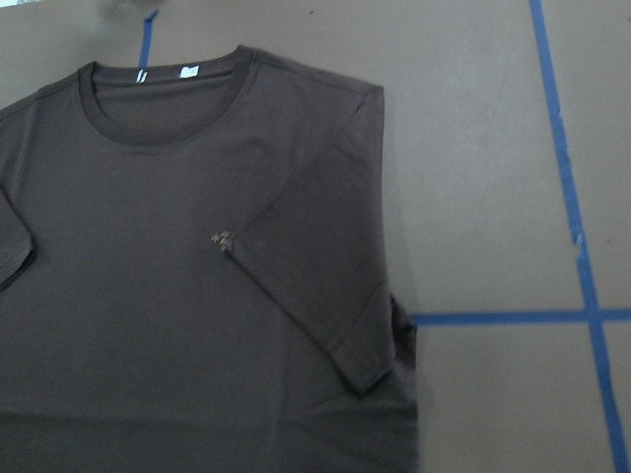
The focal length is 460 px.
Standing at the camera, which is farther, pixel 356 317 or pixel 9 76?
pixel 9 76

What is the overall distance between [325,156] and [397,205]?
0.080 meters

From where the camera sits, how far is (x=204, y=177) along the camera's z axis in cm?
42.8

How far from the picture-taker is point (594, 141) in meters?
0.369

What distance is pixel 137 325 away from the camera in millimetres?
392

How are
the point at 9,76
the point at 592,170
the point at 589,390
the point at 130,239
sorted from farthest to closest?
the point at 9,76
the point at 130,239
the point at 592,170
the point at 589,390

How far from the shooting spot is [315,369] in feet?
1.159

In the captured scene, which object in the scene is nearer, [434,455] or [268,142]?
[434,455]

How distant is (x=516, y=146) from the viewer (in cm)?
38.0

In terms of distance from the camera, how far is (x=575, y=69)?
39.2cm

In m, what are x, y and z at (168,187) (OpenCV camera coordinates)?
(-0.141, -0.045, 0.432)

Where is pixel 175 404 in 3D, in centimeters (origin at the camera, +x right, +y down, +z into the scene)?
(-11.3, 13.6, 36.5)

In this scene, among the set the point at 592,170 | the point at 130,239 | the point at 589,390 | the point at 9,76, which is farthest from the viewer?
the point at 9,76

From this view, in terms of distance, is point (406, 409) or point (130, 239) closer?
point (406, 409)

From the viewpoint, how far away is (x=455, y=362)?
337 mm

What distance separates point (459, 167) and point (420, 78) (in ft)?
0.316

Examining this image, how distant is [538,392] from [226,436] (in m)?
0.232

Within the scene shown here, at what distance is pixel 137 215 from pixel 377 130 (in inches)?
9.27

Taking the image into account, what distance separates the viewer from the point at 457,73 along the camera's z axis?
41.2 cm

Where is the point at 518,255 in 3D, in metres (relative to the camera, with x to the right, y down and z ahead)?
(0.156, 0.016, 0.352)

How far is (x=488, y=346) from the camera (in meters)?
0.336

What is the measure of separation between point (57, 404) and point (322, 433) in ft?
0.746

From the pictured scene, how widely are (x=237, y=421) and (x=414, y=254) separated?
19.1 cm
